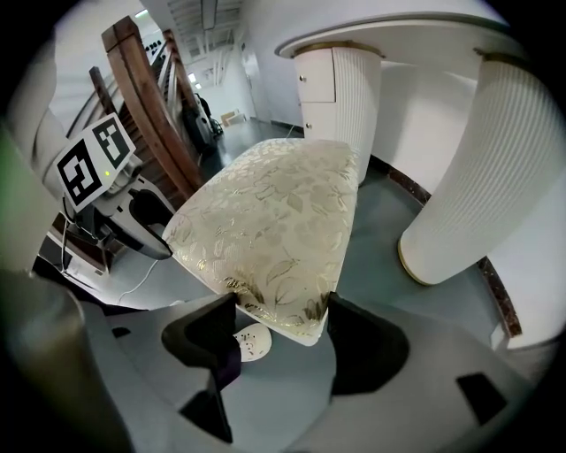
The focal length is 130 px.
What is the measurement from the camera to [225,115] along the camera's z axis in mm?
3915

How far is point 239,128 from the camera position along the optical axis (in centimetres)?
274.5

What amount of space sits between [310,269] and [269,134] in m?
2.264

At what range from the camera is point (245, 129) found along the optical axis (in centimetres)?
248.3

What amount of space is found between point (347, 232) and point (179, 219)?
7.21 inches

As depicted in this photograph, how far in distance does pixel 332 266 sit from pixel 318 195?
69 millimetres

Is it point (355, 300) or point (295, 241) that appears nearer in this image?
point (295, 241)

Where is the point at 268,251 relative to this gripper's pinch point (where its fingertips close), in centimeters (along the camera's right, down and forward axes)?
(-0.2, -3.3, 0.2)

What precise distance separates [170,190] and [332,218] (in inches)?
41.25

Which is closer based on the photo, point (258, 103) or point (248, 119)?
point (258, 103)

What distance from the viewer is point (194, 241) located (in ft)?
0.403

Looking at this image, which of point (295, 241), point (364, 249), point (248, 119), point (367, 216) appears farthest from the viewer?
point (248, 119)

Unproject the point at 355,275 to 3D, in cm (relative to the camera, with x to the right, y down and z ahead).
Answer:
(30.5, 19.2, 47.9)

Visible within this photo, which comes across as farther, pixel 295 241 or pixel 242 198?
pixel 242 198

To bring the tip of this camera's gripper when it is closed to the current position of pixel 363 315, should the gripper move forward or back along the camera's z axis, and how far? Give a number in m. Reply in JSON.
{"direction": "back", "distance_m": 0.053}

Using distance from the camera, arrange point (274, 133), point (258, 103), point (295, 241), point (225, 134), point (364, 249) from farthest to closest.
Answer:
point (225, 134) > point (258, 103) > point (274, 133) > point (364, 249) > point (295, 241)

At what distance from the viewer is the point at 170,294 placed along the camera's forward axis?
528 mm

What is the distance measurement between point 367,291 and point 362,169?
0.647 m

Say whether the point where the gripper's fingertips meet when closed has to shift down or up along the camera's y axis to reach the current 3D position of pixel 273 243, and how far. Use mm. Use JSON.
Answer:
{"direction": "up", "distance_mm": 40}

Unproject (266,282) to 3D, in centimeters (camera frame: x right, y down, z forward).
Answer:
(-1.0, 4.2, 9.7)

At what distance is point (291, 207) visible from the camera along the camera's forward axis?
12.6 centimetres

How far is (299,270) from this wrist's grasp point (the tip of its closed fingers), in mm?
31

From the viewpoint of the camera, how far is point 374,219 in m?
0.610

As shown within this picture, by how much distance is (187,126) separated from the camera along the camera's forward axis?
50.65 inches

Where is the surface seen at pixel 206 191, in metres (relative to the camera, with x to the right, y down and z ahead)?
(-0.095, -0.047, 0.159)

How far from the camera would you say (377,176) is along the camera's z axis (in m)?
0.801

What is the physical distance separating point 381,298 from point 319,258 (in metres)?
0.521
